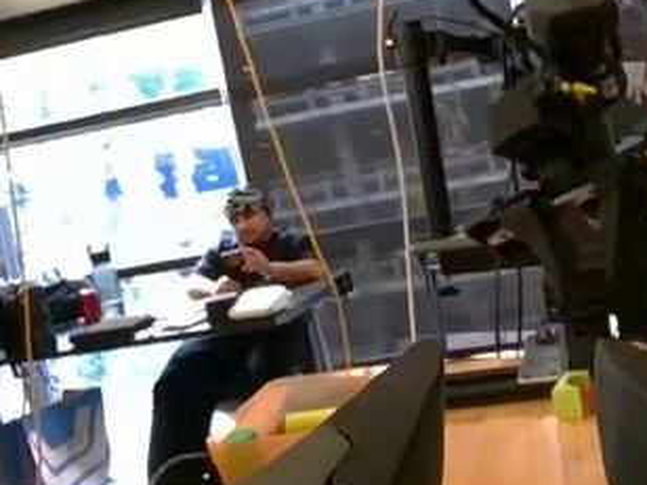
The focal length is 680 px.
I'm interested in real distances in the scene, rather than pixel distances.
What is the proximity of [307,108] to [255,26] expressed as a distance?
0.46 meters

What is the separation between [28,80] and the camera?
12.175 ft

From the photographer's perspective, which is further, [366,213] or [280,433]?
[366,213]

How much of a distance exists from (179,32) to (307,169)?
0.91 metres

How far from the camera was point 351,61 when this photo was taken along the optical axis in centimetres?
331.4

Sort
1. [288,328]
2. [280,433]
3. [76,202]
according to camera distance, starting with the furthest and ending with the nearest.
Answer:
[76,202] > [288,328] > [280,433]

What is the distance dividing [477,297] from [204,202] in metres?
2.50

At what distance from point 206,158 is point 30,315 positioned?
142.7 centimetres

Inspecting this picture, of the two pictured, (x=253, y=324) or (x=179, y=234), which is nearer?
(x=253, y=324)

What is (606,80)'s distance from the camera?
1.495 ft

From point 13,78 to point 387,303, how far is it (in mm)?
2189

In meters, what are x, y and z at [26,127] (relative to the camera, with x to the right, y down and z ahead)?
(-1.466, -0.579, 3.736)

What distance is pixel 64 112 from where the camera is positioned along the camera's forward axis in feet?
12.09

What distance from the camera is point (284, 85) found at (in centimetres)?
341.1

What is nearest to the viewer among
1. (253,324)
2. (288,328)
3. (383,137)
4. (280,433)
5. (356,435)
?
(356,435)

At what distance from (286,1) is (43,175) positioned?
4.970ft

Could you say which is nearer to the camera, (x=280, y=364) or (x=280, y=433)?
(x=280, y=433)

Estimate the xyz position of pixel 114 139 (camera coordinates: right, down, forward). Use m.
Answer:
(-1.015, -0.510, 3.626)

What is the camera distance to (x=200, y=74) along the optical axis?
3498 mm

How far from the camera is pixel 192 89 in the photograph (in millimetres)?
3517

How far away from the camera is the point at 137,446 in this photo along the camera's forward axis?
306.1 centimetres

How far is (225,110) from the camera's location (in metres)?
3.48

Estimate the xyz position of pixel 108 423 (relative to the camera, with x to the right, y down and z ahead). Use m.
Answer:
(-0.913, 0.787, 3.132)
